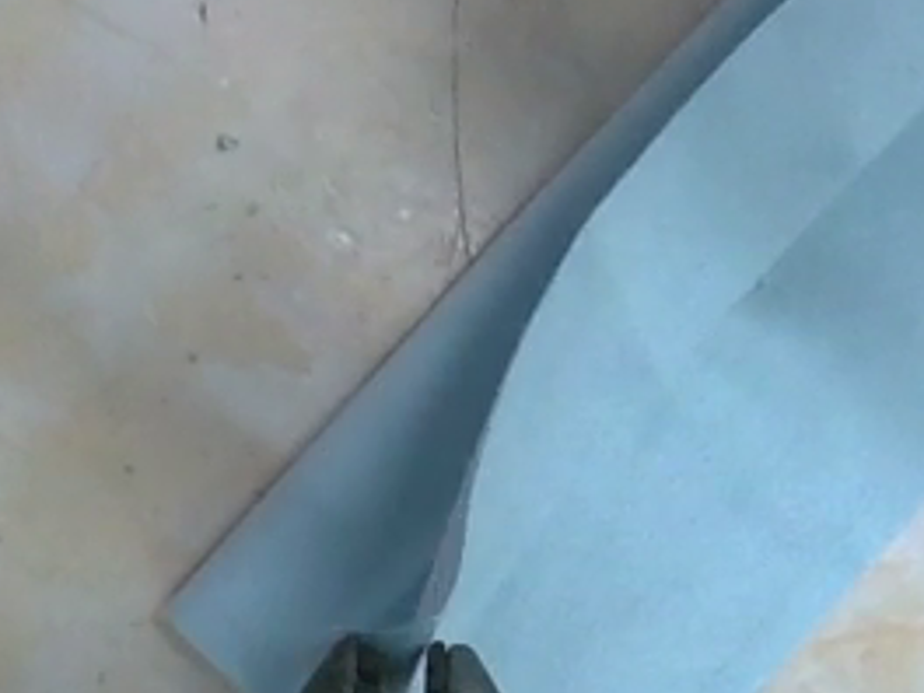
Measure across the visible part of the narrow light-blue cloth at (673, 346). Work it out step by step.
Physical size ≈ 6.9 cm
Edges: (525, 212), (888, 541)
Size in the image = √((888 − 525)² + (541 − 212)²) = 490 px
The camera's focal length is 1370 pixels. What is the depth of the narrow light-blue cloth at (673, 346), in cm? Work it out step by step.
Depth = focal length × physical size ÷ size in the image = 1370 × 6.9 ÷ 490 = 19.3 cm
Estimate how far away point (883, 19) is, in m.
0.18
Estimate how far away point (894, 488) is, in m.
0.19
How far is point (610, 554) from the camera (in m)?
0.18
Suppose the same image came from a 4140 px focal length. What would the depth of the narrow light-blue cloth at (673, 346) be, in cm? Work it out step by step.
Depth = focal length × physical size ÷ size in the image = 4140 × 6.9 ÷ 490 = 58.3 cm
